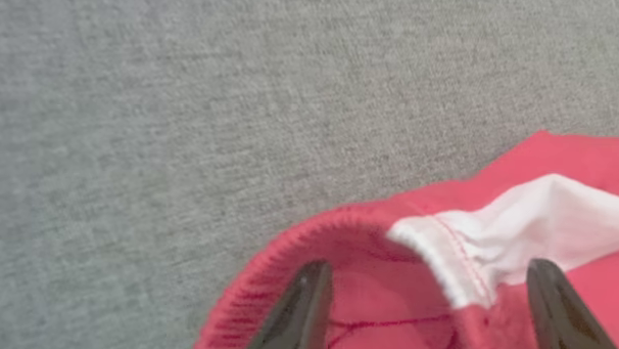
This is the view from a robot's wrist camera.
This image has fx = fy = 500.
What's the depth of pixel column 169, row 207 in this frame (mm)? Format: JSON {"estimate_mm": 130}
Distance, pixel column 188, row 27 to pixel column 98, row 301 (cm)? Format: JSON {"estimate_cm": 7.3}
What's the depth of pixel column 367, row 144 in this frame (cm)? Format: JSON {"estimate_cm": 15.7}
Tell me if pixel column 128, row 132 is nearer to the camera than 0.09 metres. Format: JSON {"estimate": false}
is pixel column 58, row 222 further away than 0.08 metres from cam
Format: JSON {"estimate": true}
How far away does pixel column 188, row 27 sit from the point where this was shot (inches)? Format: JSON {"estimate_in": 5.8}
